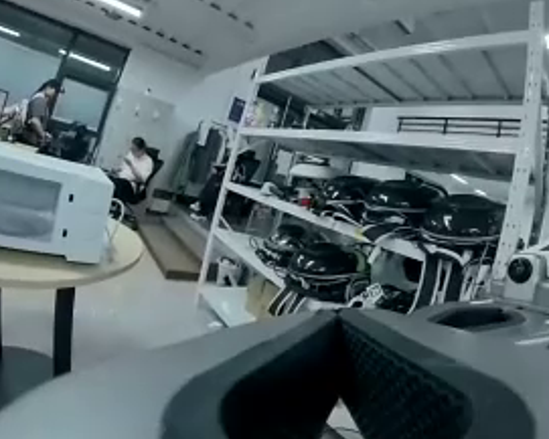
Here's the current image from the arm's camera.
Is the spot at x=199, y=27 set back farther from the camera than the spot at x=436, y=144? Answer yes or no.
yes
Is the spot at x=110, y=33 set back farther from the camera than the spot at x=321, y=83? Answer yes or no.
yes
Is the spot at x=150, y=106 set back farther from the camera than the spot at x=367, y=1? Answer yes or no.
yes
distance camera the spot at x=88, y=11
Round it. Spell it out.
four hundred thirty-eight centimetres
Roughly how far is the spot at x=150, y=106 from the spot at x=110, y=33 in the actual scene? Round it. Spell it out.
one hundred fifty-eight centimetres
